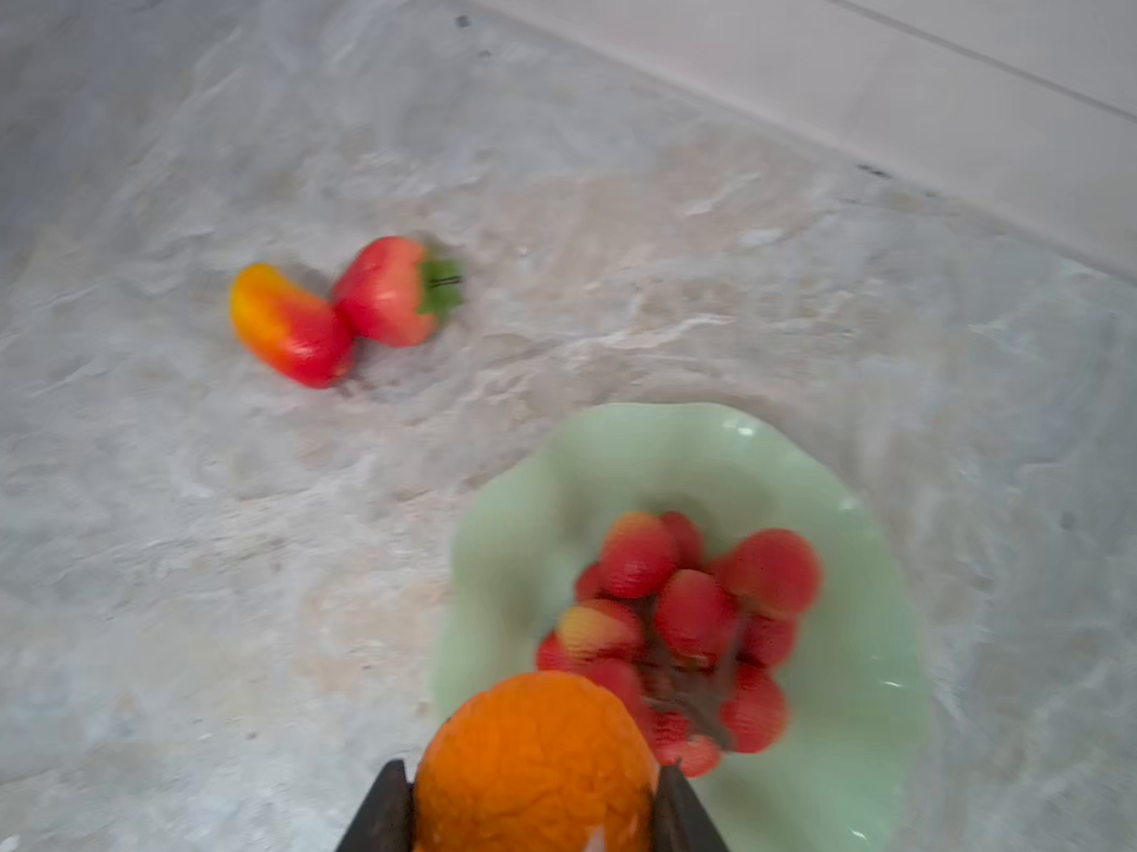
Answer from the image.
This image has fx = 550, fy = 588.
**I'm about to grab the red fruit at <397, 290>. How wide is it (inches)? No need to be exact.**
Something like 2 inches.

